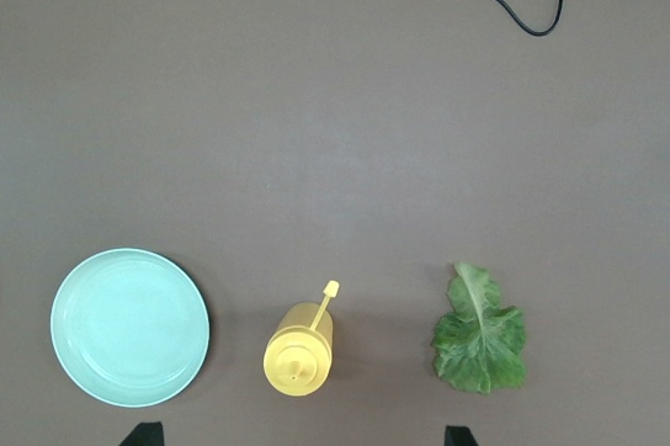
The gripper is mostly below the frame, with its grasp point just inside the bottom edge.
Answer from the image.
**Question:** Is the lettuce leaf less than 20 centimetres from where the fingers end? (Y/N)
**Answer:** N

**Question:** Does reaching the yellow squeeze bottle mean moving the hand left or right?
**Answer:** left

